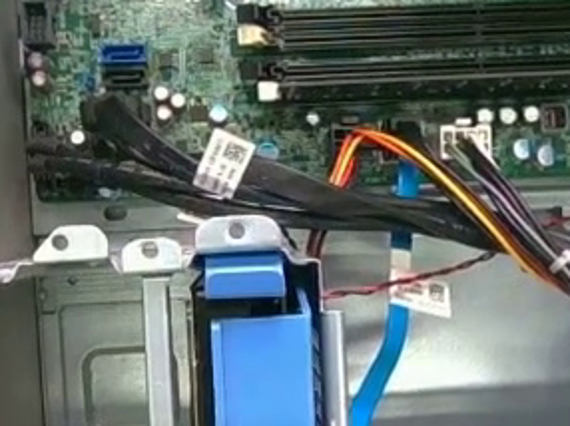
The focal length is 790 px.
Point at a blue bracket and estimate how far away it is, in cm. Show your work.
Position in the image: (266, 377)
Edge pixels: (211, 350), (315, 344)
Apparent size = sqrt((315 - 211)^2 + (350 - 344)^2) = 104 px
Real size: about 2.2 cm
Distance = focal length * real size / apparent size = 790 * 2.2 / 104 = 16.7 cm
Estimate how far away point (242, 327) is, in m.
0.164
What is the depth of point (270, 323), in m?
0.165
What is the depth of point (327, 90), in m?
0.290
